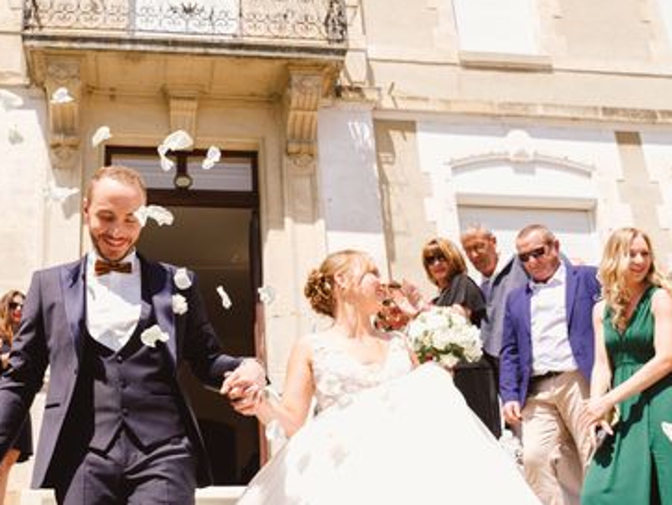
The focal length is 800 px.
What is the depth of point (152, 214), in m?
3.221
